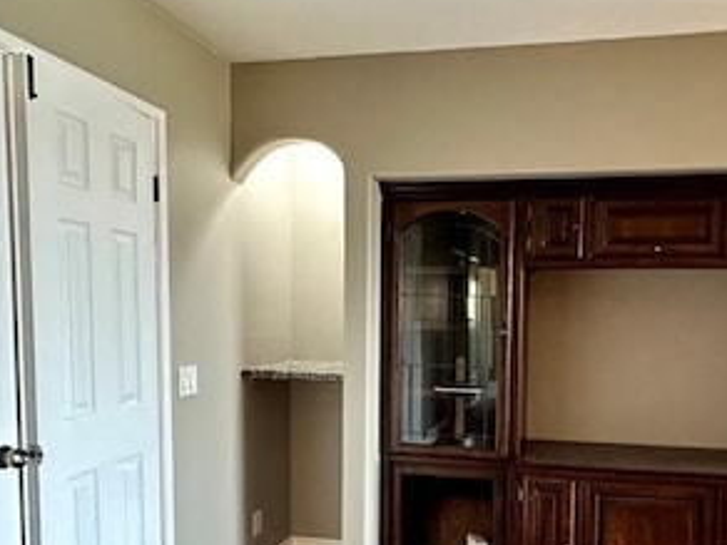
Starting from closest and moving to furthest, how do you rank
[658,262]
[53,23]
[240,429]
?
1. [53,23]
2. [658,262]
3. [240,429]

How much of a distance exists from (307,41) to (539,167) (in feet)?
3.75

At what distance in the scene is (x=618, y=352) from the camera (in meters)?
3.48

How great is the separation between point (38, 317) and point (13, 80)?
70 centimetres

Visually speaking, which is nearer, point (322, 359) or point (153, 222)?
point (153, 222)

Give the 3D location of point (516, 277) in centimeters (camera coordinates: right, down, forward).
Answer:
(72, 3, 320)

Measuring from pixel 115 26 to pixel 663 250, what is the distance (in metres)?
2.33

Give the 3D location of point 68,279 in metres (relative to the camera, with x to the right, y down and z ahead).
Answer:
(-0.94, 0.04, 2.46)

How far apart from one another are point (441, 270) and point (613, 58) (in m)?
1.21

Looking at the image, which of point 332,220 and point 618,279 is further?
point 332,220

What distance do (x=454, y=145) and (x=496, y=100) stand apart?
265 millimetres

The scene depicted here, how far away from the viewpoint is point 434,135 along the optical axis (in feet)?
10.6

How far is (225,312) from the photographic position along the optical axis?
11.3ft

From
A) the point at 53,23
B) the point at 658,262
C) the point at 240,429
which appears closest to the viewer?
the point at 53,23

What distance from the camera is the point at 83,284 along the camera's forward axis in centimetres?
252

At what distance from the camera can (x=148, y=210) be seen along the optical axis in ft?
9.46

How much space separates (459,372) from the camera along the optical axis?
342 centimetres

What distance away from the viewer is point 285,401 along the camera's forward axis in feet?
13.2

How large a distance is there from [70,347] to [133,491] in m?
0.66

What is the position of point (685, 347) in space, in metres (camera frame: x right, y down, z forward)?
(1.64, 0.38, 3.37)

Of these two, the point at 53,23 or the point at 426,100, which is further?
the point at 426,100

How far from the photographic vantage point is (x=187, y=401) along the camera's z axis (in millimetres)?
3125

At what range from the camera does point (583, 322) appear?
11.6ft
